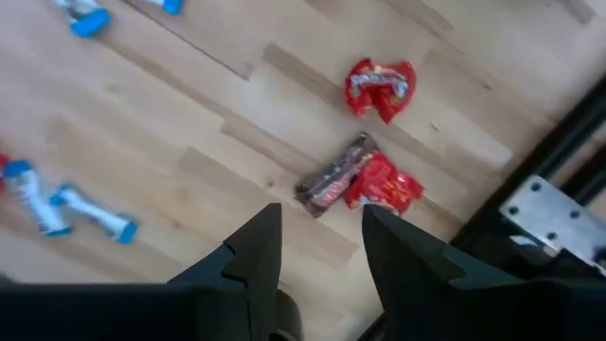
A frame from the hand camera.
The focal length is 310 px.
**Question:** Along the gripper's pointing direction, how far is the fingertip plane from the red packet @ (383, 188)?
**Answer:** Along the gripper's pointing direction, the red packet @ (383, 188) lies ahead of the fingertips by 18.0 cm.

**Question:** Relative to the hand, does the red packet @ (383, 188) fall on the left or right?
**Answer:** In this image, the red packet @ (383, 188) sits on the gripper's right.

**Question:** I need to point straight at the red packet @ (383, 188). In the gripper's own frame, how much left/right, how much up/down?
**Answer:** Aligning the claw with the red packet @ (383, 188) in gripper coordinates takes 7.0 cm right and 6.9 cm down.

